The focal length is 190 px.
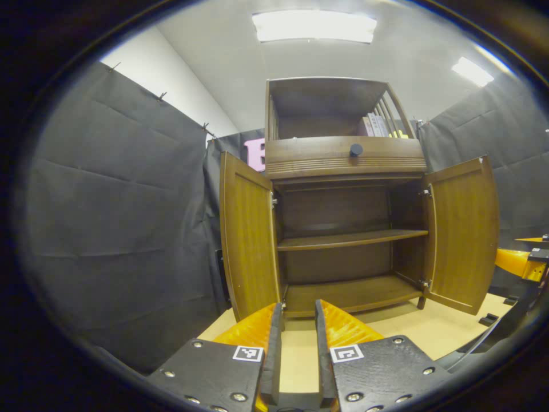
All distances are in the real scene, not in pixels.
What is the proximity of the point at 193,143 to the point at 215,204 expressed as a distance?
97.3 cm

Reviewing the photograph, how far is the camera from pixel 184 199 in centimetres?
182.8

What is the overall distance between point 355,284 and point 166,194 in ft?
5.92

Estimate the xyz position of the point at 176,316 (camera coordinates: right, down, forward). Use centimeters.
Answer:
(-93.1, 112.1, 121.4)

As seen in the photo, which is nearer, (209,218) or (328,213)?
(328,213)

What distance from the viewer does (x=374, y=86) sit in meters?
0.70

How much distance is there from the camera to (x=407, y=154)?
21.87 inches

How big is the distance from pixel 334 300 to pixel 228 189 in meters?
0.69

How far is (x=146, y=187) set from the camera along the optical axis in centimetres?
139.4

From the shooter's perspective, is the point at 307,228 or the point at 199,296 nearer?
the point at 307,228

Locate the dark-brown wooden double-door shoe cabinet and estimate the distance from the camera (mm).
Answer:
(347, 157), 612 mm

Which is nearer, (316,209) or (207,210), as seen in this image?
(316,209)

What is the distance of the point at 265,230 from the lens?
1.890 ft

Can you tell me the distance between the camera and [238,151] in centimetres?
226.5

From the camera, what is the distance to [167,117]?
1.69m

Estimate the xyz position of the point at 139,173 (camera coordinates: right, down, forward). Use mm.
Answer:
(-1250, -338, 1324)

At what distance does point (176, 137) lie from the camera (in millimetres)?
1846

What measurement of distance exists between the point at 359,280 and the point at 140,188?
1.85m
